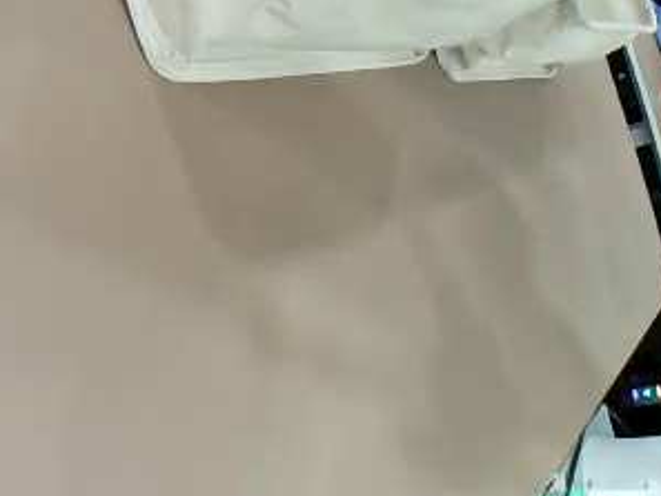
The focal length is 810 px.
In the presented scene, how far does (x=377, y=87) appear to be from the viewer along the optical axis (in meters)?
0.518

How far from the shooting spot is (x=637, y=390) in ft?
8.573

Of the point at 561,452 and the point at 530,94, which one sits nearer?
the point at 561,452

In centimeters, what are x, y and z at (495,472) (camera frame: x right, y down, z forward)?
(10.8, 14.9, 51.3)

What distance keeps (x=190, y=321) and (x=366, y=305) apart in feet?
0.435

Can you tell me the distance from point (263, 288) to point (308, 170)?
0.083 metres

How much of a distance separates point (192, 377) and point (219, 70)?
0.490ft

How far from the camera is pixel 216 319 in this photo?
34.8 centimetres

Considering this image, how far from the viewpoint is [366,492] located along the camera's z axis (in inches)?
15.64

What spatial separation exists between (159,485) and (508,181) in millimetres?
442

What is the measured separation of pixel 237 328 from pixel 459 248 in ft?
0.785

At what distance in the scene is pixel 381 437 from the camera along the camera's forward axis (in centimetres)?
42.3

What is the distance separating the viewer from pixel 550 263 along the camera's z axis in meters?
0.695

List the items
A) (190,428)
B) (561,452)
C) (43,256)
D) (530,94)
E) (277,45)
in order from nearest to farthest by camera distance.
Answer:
(43,256), (190,428), (277,45), (561,452), (530,94)

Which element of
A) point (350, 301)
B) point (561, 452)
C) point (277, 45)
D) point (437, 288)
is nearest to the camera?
point (277, 45)

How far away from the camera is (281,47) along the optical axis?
0.384 m

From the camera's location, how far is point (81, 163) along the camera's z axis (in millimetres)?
309

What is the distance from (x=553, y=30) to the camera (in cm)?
57.7

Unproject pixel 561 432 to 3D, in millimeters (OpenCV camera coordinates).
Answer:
(187, 149, 623)

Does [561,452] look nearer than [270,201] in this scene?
No

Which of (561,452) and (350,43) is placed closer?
(350,43)

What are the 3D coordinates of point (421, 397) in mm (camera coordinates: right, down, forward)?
(53, 87, 466)

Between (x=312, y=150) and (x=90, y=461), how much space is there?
0.733ft
